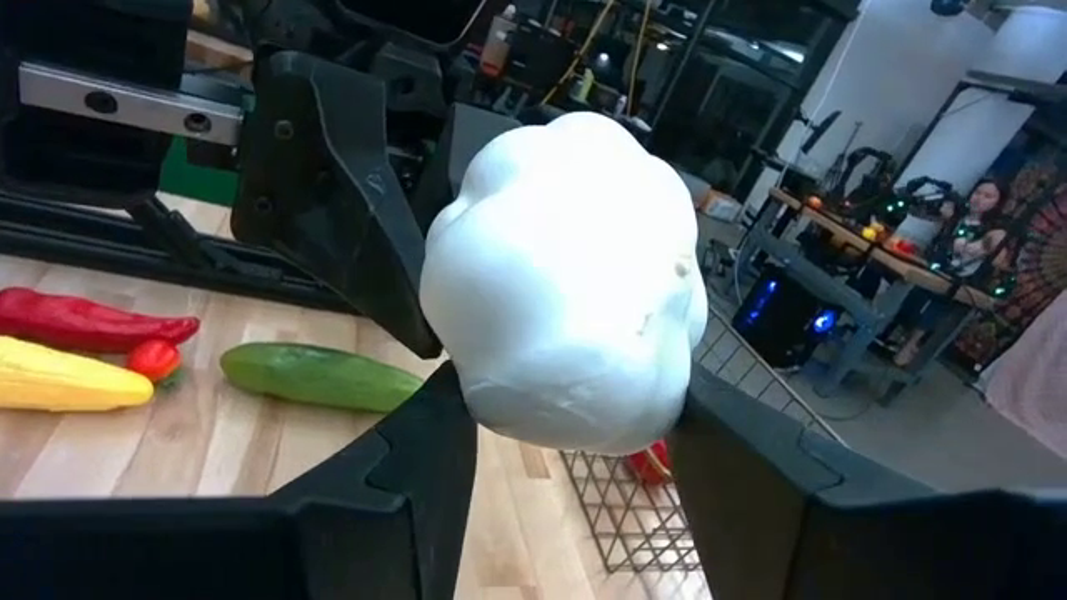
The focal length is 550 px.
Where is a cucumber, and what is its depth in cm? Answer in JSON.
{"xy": [305, 374], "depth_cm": 42.0}
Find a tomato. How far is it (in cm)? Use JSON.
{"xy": [154, 359], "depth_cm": 38.3}
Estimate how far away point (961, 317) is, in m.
3.08
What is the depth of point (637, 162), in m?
0.09
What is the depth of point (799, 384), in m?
3.08
